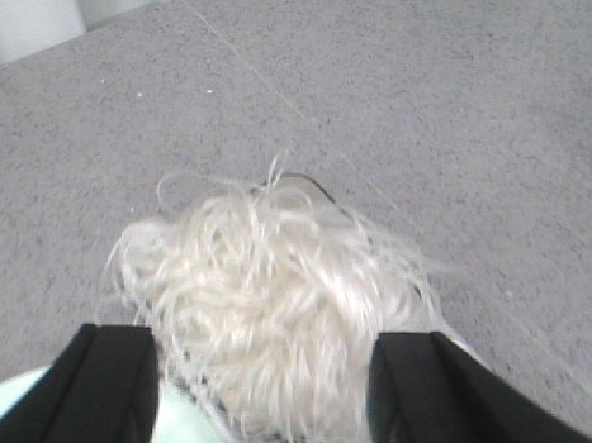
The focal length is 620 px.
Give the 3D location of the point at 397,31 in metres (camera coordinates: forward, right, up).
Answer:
(0.582, 0.093, 0.176)

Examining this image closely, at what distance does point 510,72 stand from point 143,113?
0.32m

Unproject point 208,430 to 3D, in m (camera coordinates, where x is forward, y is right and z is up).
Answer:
(0.328, -0.046, -0.111)

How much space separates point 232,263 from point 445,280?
16.9cm

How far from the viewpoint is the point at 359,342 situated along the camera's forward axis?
302mm

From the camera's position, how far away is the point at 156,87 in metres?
0.53

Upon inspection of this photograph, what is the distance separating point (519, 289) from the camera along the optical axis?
42.1cm

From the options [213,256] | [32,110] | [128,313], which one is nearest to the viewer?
[213,256]

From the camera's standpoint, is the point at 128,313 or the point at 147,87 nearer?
the point at 128,313

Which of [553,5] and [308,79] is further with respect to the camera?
[553,5]

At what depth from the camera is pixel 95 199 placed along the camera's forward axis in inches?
17.78

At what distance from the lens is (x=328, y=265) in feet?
1.00

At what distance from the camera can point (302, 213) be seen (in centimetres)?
32.9

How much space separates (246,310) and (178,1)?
0.40m

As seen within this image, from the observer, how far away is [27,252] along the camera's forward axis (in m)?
0.42

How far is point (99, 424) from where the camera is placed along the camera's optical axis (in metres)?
0.08

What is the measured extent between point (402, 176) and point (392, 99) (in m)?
0.09

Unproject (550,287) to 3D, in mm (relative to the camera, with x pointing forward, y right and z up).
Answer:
(423, 169, -44)

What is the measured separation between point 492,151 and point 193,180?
0.767 feet

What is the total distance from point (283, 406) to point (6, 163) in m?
0.30

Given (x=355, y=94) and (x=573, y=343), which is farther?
(x=355, y=94)

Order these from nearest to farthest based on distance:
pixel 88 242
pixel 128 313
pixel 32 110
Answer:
pixel 128 313
pixel 88 242
pixel 32 110

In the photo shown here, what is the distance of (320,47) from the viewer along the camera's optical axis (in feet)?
1.85
